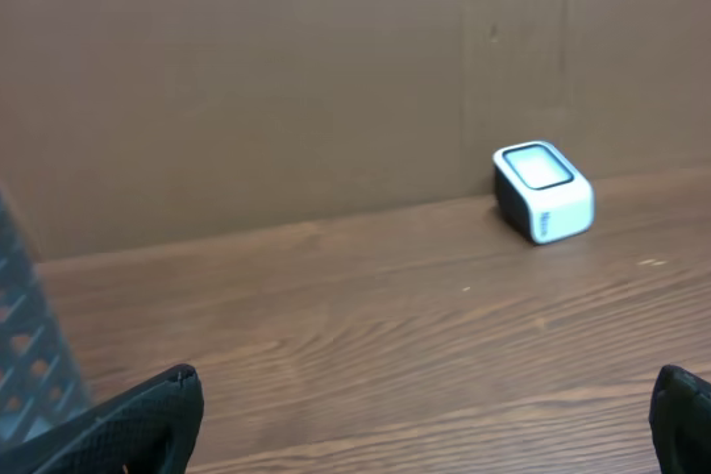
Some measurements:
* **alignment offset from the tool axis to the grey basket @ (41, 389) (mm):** left 207 / down 105
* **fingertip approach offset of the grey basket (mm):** 101
